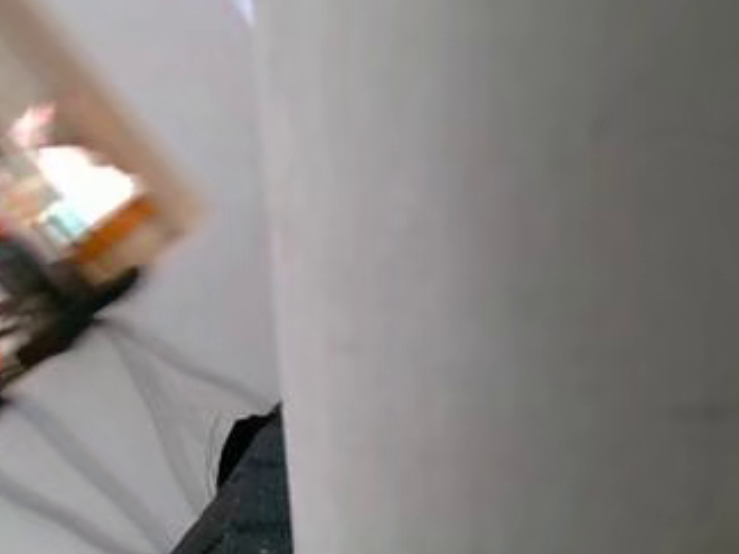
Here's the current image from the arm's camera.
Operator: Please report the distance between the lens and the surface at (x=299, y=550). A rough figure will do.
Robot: 6 centimeters
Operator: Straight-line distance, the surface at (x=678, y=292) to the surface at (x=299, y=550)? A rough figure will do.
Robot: 3 centimeters
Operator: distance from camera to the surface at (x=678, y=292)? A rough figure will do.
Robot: 5 centimeters
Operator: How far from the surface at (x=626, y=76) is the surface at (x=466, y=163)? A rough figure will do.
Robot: 1 centimeter
